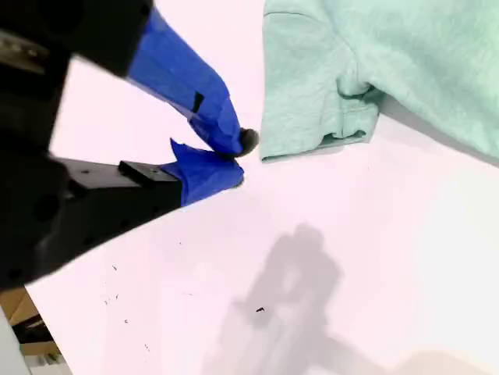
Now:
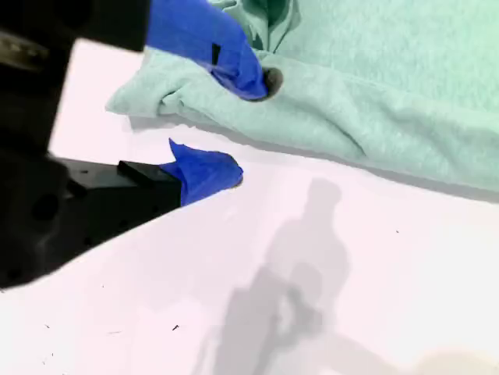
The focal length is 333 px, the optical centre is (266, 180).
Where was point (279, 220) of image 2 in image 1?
[437, 225]
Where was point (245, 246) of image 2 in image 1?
[380, 246]
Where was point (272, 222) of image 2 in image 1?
[426, 225]
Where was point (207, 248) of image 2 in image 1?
[324, 235]
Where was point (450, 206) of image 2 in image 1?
out of view
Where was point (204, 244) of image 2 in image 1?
[321, 231]
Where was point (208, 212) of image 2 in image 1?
[330, 195]
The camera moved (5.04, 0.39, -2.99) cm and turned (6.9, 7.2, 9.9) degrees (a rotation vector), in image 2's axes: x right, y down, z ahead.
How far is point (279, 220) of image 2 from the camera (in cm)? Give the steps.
Match in image 1: (437, 225)
Lens distortion: small
Corrected for the turn = (437, 225) rotated by (-6.9, -7.2, -9.9) degrees = (398, 237)
Disparity in x = 398 - 279 = 119 px
Pixels from centre = 398 - 266 = 132 px
Depth = (focal length * move right - pixels from centre * move ahead) / disparity = (333 * 5.04 - 132 * (-2.99)) / 119 = (1678.32 - (-394.68)) / 119 = 2073 / 119 = 17.4 cm
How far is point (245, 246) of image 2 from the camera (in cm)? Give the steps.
Match in image 1: (380, 246)
Lens distortion: too large to triangulate
Depth by eye ≈ 18.3 cm
